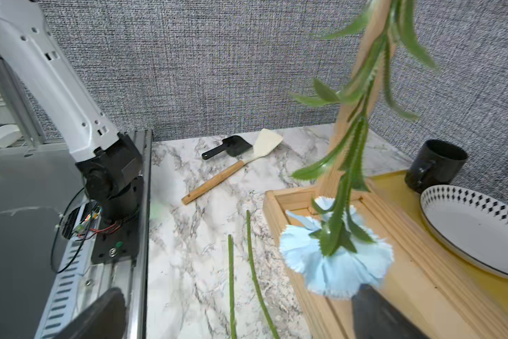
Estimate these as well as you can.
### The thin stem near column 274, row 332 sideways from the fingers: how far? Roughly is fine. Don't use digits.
right by five centimetres

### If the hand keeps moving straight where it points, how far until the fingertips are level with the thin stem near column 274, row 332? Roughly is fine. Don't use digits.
thirteen centimetres

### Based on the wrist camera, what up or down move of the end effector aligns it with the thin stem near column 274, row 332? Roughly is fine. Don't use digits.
down by twenty-four centimetres

